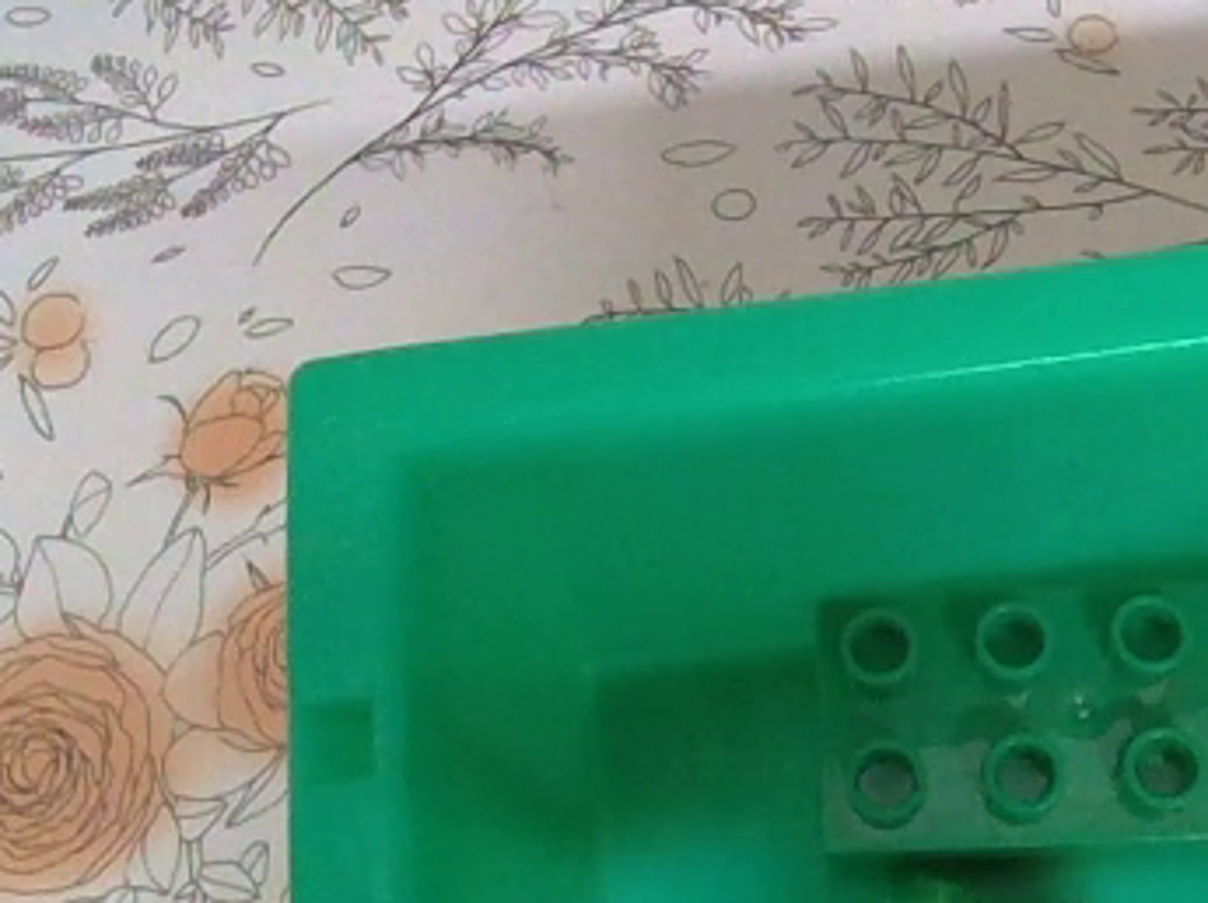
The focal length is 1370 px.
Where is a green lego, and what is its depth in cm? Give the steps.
Location: (1048, 712)
Edge pixels: (1086, 583), (1097, 842)
Size in the image = √((1097 - 1086)² + (842 - 583)²) = 259 px
True size ≈ 3.1 cm
Distance = focal length · true size / size in the image = 1370 · 3.1 / 259 = 16.4 cm
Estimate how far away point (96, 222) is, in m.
0.222
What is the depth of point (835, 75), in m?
0.217
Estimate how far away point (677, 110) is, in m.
0.218
